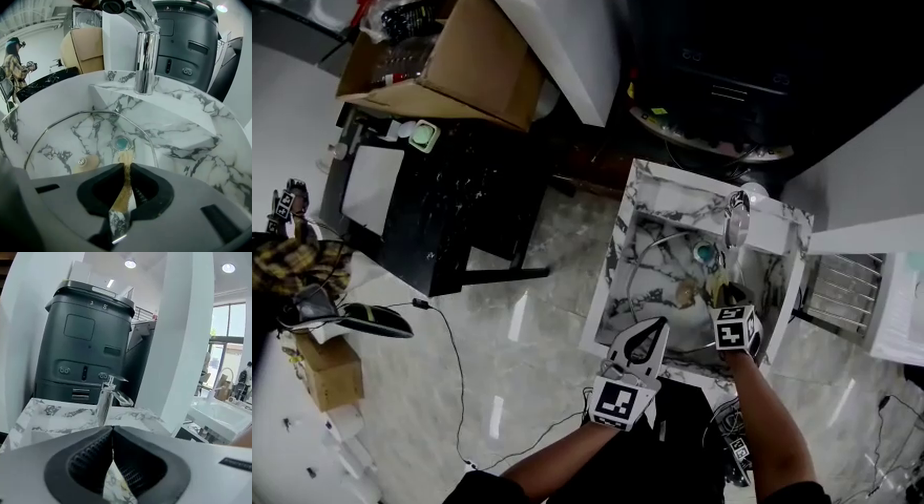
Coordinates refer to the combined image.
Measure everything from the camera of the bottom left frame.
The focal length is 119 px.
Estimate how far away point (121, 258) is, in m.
3.784
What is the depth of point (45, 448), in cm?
6.3
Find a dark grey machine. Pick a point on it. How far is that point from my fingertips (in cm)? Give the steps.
Where the fingertips would meet: pixel (120, 422), depth: about 11.0 cm
Dark grey machine: pixel (84, 353), depth: about 66.3 cm
Ahead = object depth - fingertip depth = 66.3 - 11.0 = 55.3 cm
Right of the fingertips: about -16.3 cm
Down from the fingertips: about -13.0 cm
Distance = sqrt(ahead^2 + right^2 + down^2) = sqrt(55.3^2 + (-16.3)^2 + (-13.0)^2) = 59.1 cm
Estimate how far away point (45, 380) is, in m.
0.634
